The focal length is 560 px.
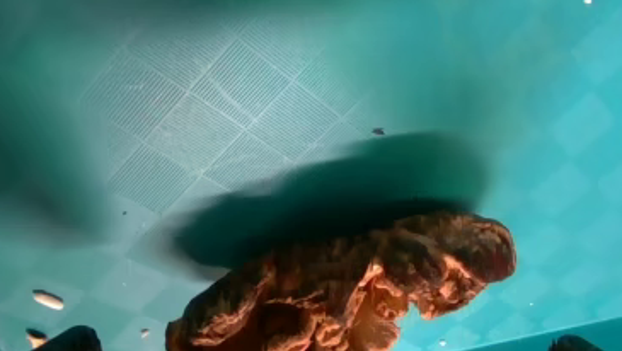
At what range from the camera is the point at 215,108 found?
96 mm

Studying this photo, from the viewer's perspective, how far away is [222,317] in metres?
0.099

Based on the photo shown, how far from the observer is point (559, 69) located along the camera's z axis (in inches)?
4.14

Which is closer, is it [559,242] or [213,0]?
[213,0]

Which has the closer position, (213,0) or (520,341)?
(213,0)

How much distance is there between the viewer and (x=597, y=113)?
114 millimetres

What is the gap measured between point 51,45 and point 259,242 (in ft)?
0.181

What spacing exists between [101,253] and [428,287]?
6.3 cm

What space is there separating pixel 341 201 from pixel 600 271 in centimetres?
8.4

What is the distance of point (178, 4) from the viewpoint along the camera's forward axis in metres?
0.084

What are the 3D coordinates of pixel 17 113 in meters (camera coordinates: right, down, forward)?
(-0.047, -0.010, 0.090)

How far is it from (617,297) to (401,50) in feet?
0.373

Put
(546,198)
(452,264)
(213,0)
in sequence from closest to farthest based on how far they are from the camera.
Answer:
1. (213,0)
2. (452,264)
3. (546,198)

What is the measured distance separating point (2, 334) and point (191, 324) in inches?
1.82

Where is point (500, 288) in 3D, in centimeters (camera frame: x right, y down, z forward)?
(5.0, 3.0, 14.6)

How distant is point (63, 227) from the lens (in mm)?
104

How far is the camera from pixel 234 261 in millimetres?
119

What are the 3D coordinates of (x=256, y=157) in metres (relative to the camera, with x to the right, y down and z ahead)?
(-0.010, -0.003, 0.104)

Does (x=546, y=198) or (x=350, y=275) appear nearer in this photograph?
(x=350, y=275)

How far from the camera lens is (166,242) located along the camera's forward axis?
0.112 metres

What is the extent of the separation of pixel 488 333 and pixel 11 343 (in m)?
0.121

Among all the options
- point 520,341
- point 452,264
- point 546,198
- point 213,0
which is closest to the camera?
point 213,0

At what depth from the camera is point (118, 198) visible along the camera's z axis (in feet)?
0.338
